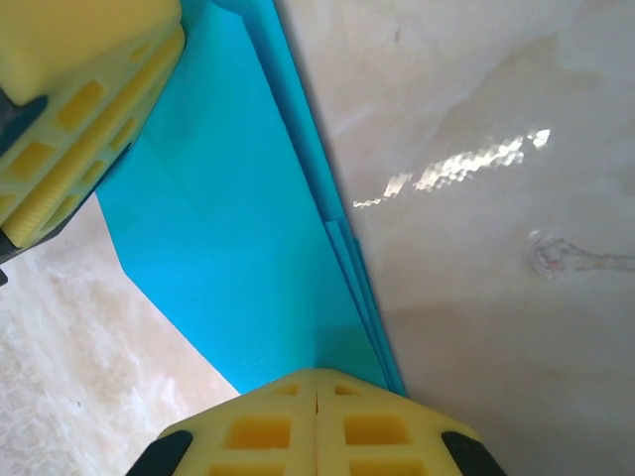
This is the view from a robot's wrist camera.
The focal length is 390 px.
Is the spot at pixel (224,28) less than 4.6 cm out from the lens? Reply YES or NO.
NO
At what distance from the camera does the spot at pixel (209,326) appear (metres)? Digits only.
0.113
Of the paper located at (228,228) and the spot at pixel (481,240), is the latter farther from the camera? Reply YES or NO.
NO
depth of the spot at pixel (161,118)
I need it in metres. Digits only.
0.098
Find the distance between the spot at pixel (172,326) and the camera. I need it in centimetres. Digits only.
12.6
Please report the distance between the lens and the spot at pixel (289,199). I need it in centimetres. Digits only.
8.3
